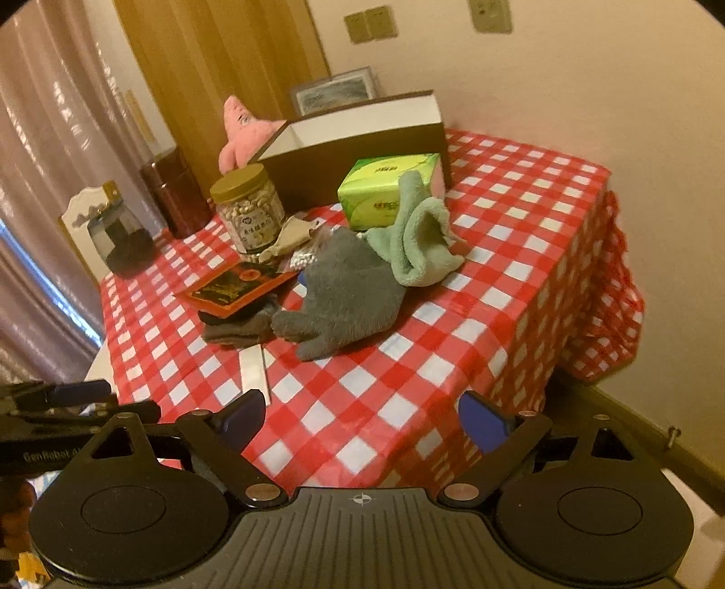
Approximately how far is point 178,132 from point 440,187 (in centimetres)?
66.7

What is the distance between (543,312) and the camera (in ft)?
1.265

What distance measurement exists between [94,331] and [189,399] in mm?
1604

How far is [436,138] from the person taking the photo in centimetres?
46.0

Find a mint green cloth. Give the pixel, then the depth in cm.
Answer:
[422, 240], 34.7 cm

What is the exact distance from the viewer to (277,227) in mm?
505

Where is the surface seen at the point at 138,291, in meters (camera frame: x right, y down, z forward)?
(-0.453, -0.046, 0.585)

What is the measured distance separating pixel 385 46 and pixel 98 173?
136.2cm

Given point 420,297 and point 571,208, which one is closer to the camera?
point 420,297

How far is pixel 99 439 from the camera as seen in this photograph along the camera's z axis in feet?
0.209

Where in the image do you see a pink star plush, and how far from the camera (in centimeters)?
(243, 132), 68.8 centimeters

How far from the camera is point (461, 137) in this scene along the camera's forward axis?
2.154 ft

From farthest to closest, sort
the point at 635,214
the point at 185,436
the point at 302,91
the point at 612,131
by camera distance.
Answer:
1. the point at 302,91
2. the point at 635,214
3. the point at 612,131
4. the point at 185,436

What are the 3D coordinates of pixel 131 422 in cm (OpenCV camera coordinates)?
(-6.2, 2.9, 7.3)

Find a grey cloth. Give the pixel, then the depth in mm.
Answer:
[349, 286], 369 mm

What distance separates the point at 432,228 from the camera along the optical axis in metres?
0.350

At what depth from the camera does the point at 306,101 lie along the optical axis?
754 millimetres

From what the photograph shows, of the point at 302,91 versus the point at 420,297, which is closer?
the point at 420,297

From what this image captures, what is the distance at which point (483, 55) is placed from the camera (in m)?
0.501

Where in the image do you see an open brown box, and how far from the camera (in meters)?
[358,145], 0.487 meters

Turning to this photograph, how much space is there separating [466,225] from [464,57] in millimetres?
428
